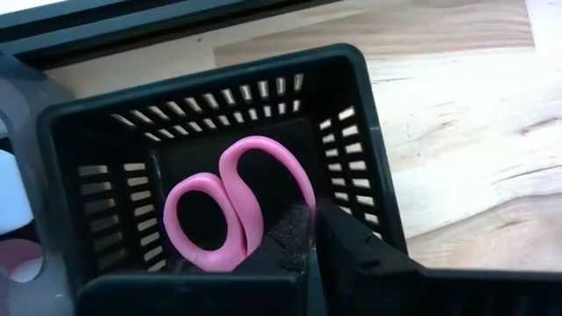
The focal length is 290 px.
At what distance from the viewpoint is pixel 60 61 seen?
0.466ft

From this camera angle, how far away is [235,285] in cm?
3.5

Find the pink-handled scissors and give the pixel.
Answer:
(233, 206)

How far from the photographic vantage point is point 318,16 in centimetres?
14.7

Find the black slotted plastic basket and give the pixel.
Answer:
(351,132)

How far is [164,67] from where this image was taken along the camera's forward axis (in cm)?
14.6

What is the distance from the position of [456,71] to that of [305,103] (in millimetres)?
90

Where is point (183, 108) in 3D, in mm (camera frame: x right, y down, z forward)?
(-38, -20, 107)

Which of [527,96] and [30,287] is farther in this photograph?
[527,96]

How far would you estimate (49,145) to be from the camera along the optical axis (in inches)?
3.56

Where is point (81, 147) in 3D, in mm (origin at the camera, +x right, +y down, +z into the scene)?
(-73, -5, 102)

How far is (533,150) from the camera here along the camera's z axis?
0.155m

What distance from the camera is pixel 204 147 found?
14.5cm

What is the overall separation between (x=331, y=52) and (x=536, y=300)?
0.080 meters

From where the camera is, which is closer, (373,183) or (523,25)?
(373,183)

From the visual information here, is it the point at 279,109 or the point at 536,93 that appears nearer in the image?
the point at 279,109

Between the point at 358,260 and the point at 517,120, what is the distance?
0.153 metres

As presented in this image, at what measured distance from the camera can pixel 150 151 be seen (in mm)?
141

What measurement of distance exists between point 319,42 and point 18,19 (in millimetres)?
138
